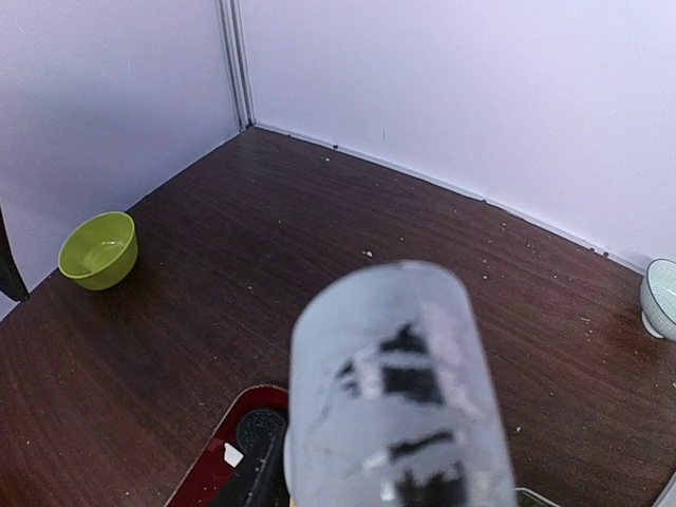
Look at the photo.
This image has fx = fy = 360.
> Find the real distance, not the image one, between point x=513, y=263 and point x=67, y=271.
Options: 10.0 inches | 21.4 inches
21.4 inches
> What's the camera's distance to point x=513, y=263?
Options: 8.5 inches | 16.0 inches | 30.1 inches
16.0 inches
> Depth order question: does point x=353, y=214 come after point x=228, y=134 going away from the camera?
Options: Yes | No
No
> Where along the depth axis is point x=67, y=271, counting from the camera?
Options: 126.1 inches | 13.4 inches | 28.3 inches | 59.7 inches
13.4 inches
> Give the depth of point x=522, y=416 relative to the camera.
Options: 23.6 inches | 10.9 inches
10.9 inches
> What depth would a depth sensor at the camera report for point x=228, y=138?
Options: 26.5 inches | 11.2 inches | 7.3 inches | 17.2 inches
26.5 inches
